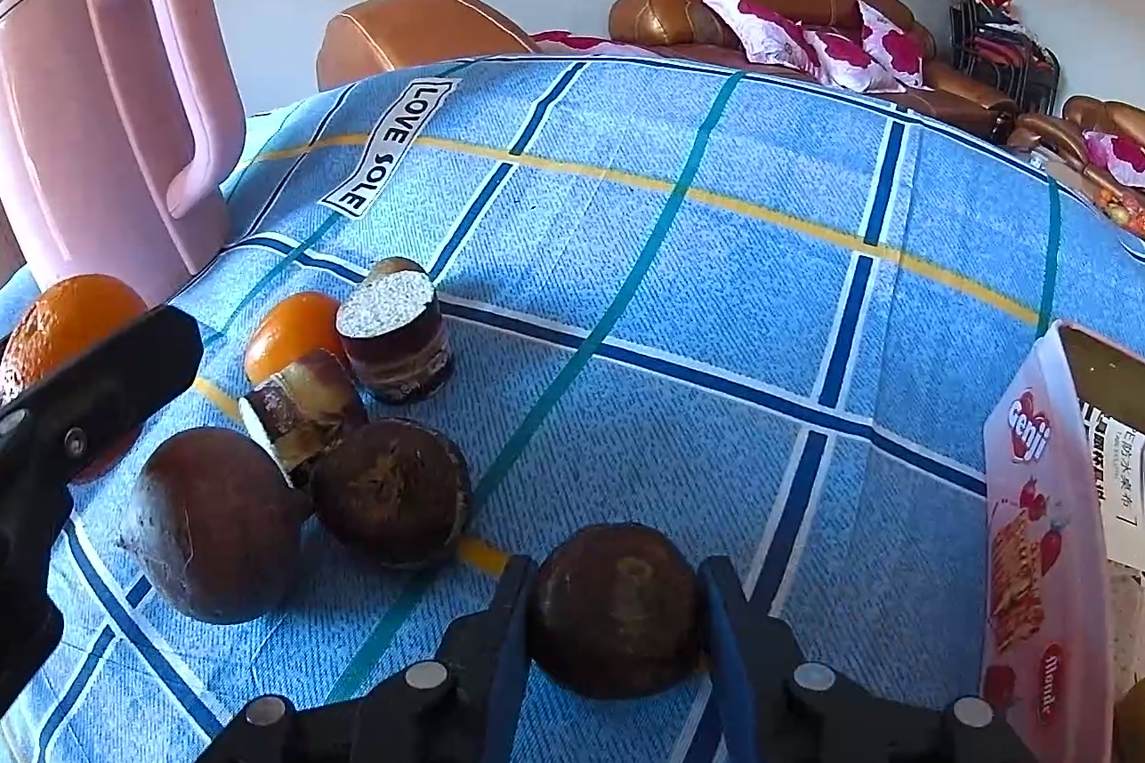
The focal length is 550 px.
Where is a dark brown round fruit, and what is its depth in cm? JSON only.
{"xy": [619, 623], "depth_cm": 9.8}
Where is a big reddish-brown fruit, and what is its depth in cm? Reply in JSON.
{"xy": [213, 526], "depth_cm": 9.1}
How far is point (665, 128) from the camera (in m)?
0.21
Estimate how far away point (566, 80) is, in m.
0.23
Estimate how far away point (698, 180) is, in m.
0.20
